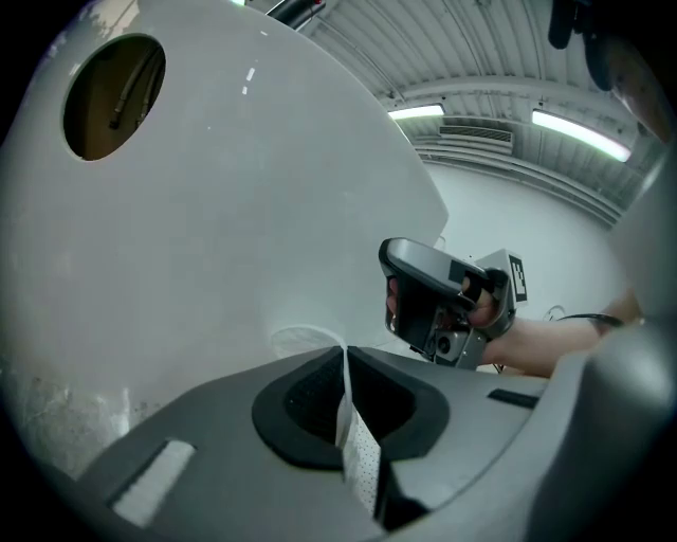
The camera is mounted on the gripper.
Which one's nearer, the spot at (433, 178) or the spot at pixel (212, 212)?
The spot at pixel (212, 212) is in front.
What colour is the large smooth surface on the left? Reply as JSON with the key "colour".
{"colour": "white"}
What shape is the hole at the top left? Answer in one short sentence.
The hole is oval.
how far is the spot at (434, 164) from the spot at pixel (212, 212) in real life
The distance is about 4.107 meters.
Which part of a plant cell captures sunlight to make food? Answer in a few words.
The chloroplast
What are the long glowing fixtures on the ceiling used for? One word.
Lighting
